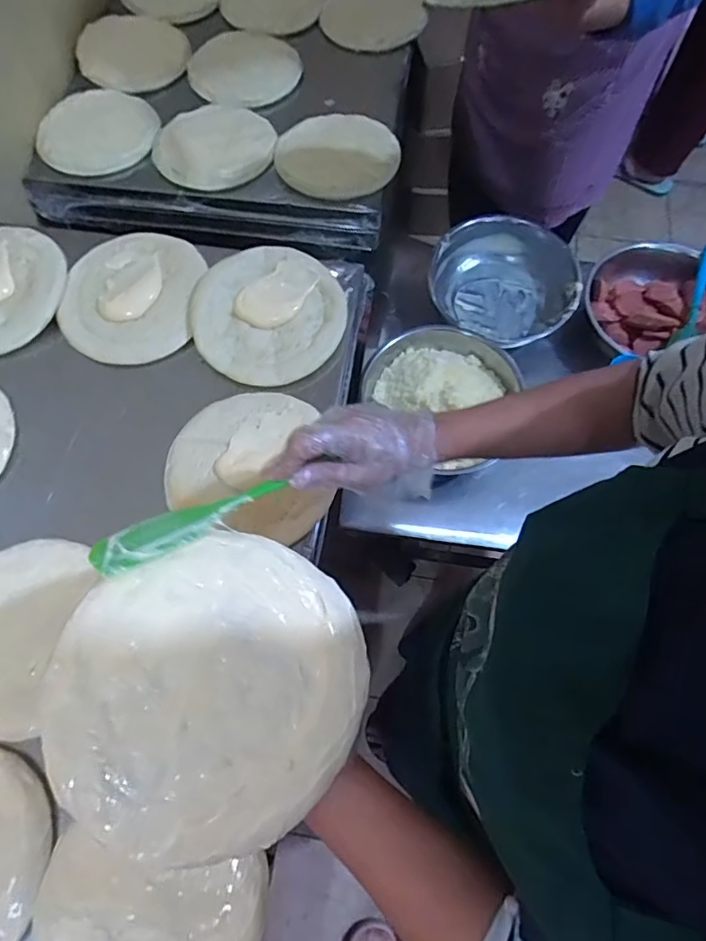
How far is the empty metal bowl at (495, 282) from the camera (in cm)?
97.4
